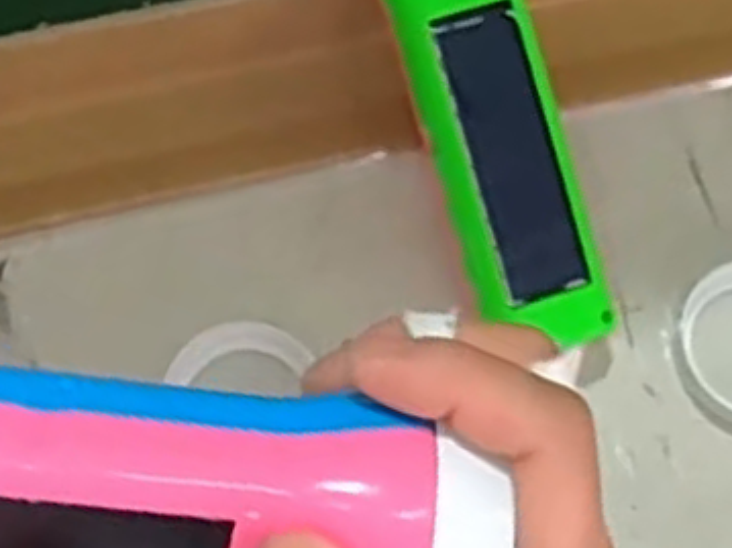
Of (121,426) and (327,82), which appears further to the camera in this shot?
(327,82)

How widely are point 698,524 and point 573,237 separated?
10.1 cm

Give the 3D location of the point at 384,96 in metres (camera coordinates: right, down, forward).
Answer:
(0.006, -0.063, 0.450)

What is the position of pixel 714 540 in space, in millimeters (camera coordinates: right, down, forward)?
(110, 84, 418)

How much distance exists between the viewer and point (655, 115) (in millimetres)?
460

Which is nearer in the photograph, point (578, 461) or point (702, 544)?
point (578, 461)

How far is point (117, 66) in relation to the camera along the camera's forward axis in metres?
0.43

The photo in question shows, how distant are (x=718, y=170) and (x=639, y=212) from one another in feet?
0.11

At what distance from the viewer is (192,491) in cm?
23.0

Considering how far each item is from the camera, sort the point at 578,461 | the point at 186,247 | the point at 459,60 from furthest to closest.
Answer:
the point at 186,247 > the point at 459,60 > the point at 578,461

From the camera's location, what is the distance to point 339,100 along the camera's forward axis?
0.45m

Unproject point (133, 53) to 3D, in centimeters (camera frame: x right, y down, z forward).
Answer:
(-7.9, -7.5, 42.8)

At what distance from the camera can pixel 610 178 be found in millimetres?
453

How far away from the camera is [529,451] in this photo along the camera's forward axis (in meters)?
0.23

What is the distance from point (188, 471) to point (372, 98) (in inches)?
9.51

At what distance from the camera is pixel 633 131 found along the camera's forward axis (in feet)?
1.50

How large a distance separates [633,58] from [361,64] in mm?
99

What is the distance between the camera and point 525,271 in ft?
1.31

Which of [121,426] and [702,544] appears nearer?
[121,426]

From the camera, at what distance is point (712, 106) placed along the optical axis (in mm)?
462

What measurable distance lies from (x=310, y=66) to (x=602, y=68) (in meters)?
0.10

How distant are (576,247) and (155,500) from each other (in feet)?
0.69

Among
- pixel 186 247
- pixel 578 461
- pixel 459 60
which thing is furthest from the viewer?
pixel 186 247
